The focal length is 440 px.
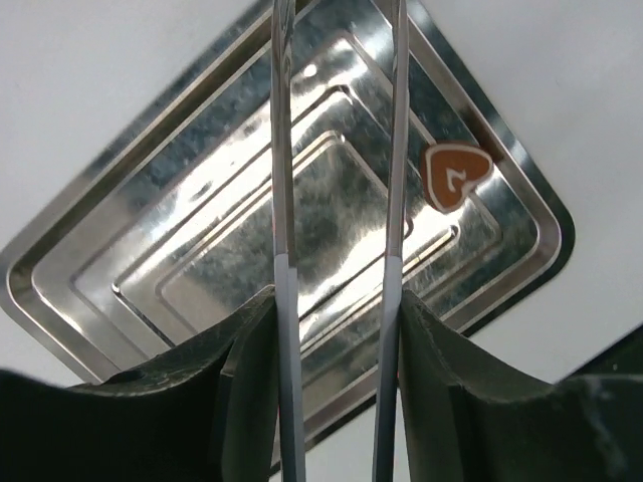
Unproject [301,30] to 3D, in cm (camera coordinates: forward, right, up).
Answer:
(26.8, -1.1, 12.8)

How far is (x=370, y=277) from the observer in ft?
1.013

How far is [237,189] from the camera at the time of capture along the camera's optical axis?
0.299 metres

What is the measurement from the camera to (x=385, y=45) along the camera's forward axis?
0.874 feet

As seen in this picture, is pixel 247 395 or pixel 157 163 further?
pixel 157 163

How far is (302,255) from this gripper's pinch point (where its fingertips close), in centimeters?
16.0

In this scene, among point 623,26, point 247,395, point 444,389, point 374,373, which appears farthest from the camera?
point 374,373

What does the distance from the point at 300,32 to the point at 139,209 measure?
158mm

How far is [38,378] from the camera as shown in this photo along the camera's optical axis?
13.85 inches

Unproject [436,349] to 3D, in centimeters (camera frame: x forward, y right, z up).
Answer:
(8.8, 2.4, -2.3)

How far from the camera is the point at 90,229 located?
1.029 feet

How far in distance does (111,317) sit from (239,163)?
15.3 cm

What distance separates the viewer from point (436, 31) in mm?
260

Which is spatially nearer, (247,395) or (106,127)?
(247,395)

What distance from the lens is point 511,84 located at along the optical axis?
0.269 metres

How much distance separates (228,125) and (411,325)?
222 millimetres

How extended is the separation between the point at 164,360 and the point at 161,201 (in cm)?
23.7

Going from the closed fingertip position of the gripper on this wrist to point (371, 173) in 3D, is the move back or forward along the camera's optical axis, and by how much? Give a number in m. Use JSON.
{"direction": "forward", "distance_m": 0.139}

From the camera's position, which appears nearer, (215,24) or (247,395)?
(247,395)

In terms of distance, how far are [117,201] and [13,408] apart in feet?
0.973

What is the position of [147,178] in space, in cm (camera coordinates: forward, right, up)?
(30.1, -11.5, 4.2)

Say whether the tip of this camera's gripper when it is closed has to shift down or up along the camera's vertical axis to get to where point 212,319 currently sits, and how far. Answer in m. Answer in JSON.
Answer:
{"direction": "down", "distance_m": 0.040}

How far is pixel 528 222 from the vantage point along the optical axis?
28.8 centimetres

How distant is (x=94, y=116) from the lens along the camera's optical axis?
0.295 m

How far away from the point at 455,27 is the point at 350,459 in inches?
12.96

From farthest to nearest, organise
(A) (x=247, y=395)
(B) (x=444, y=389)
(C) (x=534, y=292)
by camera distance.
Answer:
(C) (x=534, y=292) → (A) (x=247, y=395) → (B) (x=444, y=389)

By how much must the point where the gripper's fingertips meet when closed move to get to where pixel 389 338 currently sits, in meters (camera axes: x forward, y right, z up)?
(-0.025, 0.012, -0.010)
